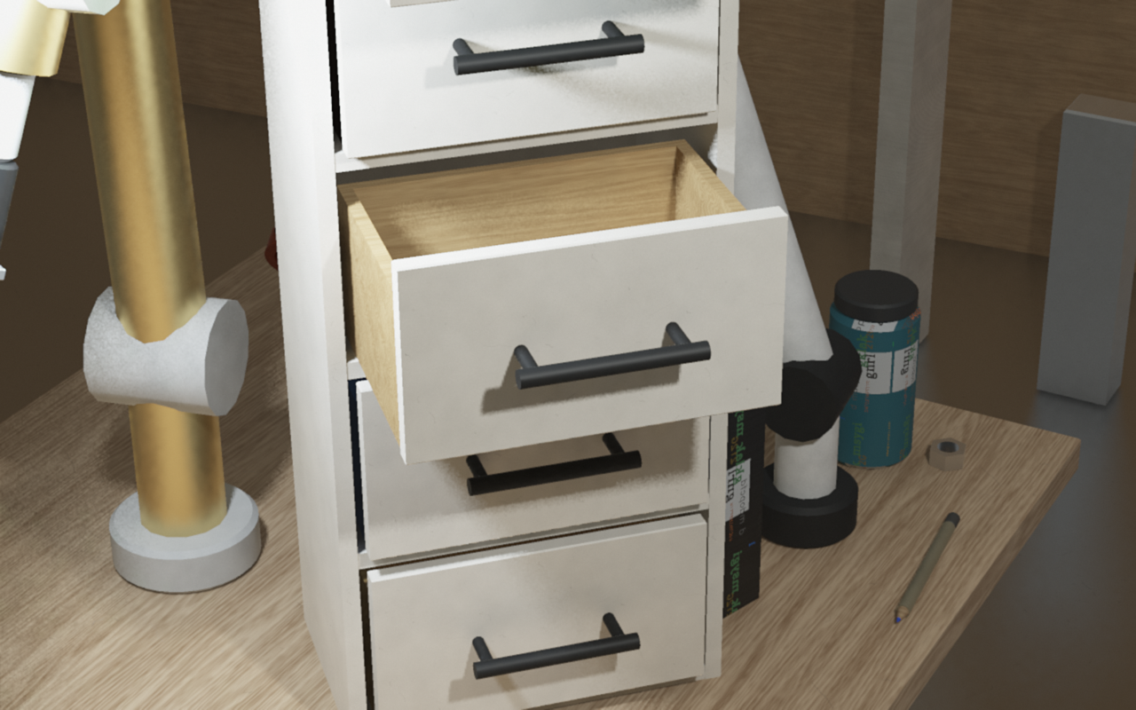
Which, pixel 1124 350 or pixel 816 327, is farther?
pixel 1124 350

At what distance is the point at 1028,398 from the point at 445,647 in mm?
2436

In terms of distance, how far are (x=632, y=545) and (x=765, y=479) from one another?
0.262 metres

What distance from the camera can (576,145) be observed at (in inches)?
62.11

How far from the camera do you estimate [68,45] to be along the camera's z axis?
16.340 ft

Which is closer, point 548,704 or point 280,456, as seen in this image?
point 548,704

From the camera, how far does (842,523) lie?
5.750 feet

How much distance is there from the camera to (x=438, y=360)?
1.298 meters

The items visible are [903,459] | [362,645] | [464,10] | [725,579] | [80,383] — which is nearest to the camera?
[464,10]

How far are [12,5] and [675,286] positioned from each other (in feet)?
1.247

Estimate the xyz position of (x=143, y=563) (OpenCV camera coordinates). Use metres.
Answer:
(-0.298, 0.146, 1.702)

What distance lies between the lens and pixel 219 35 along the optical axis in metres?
4.808

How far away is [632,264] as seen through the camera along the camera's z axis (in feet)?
4.286

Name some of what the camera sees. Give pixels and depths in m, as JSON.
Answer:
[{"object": "pen", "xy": [926, 566], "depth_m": 1.718}, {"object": "jar", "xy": [886, 366], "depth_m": 1.803}]

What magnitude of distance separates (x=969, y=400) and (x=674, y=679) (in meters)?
2.301

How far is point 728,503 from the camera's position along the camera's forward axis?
1.636 meters

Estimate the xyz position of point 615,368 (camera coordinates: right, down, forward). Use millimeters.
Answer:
(25, 7, 1291)

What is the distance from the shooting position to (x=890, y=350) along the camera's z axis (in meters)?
1.798
